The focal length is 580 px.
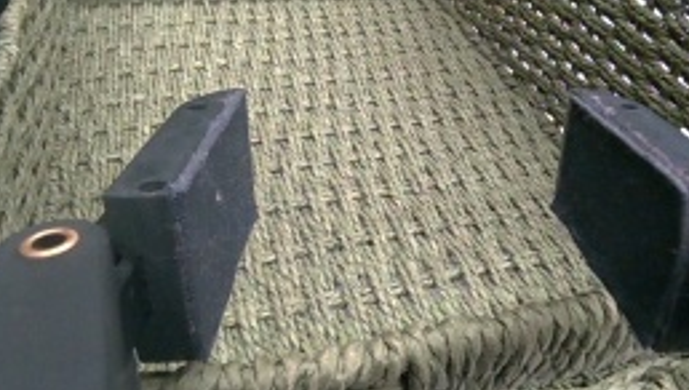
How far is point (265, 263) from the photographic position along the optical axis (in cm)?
23.8

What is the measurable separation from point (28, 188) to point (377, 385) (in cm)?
17.9

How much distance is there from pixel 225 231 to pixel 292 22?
30.7cm

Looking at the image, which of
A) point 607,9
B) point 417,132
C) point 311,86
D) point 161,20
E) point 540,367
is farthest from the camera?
point 161,20

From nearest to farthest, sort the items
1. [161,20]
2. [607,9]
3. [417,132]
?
1. [607,9]
2. [417,132]
3. [161,20]

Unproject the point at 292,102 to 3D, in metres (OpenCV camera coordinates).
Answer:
(-0.028, -0.050, 0.315)

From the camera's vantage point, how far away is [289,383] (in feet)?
0.28

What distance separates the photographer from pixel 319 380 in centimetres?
8.7

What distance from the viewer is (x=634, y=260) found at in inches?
3.44

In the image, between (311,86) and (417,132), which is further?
(311,86)

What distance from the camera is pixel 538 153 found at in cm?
29.9

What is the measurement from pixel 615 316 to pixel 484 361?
2.2cm

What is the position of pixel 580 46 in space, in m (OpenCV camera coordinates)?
(0.119, -0.075, 0.282)

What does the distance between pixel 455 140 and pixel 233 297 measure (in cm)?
14.5

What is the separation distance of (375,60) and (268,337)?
0.654ft

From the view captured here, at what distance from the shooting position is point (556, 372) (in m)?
0.10

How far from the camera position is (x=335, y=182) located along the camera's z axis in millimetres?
273

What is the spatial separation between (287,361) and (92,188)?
0.663ft

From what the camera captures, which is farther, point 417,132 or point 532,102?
point 532,102

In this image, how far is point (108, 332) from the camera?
0.06 meters

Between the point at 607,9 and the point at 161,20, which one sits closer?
the point at 607,9

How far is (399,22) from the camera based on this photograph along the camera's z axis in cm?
39.1

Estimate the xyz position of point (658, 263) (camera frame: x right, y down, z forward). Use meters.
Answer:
(0.045, 0.010, 0.081)
